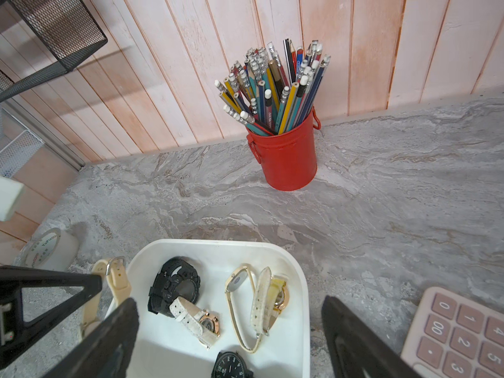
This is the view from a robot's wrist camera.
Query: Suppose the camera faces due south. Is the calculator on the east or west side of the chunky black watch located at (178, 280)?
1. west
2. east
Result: 1
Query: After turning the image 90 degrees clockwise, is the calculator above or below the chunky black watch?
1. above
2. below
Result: 2
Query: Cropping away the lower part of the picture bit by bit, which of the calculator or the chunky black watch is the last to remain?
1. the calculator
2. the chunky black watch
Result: 2
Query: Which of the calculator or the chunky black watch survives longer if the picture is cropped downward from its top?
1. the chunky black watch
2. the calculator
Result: 2
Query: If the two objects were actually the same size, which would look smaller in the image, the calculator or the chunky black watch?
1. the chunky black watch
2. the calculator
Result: 1
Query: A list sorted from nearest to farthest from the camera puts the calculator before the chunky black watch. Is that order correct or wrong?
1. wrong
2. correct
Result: 2
